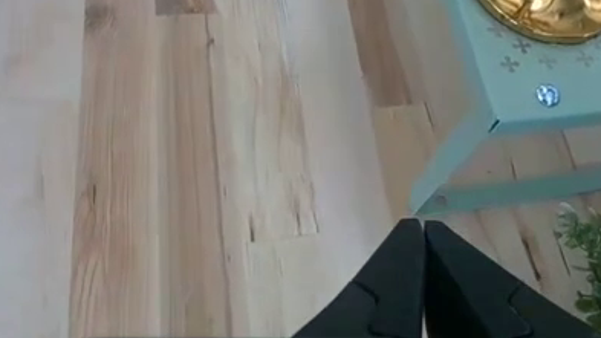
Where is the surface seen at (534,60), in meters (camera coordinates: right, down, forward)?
(0.088, -0.041, 0.174)

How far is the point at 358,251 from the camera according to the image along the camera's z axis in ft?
0.934

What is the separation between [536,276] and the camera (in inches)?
11.01

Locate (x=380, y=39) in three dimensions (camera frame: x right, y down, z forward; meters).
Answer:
(0.057, -0.092, 0.344)

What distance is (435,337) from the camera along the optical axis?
0.286ft

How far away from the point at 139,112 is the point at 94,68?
0.044 m

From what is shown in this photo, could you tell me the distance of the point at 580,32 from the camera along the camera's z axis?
0.174m

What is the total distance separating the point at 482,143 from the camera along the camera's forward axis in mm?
177

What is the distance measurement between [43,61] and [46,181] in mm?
81

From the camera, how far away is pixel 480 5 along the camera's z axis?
0.183 m

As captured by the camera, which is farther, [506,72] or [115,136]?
[115,136]

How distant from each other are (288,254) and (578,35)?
7.29 inches

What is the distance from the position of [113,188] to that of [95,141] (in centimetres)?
3.3

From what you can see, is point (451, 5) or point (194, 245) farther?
point (194, 245)

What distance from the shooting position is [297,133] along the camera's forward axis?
31.3cm

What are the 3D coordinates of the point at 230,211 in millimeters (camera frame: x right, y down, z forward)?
(-39, 24, 293)

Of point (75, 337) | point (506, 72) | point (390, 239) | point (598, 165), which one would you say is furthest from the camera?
point (598, 165)

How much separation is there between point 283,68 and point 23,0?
173 mm

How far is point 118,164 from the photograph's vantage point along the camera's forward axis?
0.304 m

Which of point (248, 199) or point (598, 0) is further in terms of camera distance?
point (248, 199)

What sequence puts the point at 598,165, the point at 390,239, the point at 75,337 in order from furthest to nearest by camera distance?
the point at 598,165 > the point at 75,337 > the point at 390,239

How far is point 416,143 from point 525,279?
0.106 m

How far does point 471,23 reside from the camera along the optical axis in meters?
0.180
